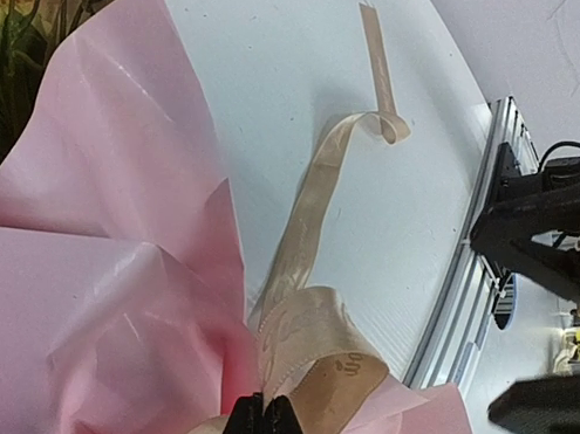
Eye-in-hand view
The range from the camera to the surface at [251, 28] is 25.3 centimeters.
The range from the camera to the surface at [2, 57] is 11.8 centimeters.
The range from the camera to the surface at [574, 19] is 39.9 centimeters.
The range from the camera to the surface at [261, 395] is 9.1 centimeters.
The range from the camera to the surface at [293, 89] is 27.0 centimeters.
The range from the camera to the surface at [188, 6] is 22.1 centimeters.
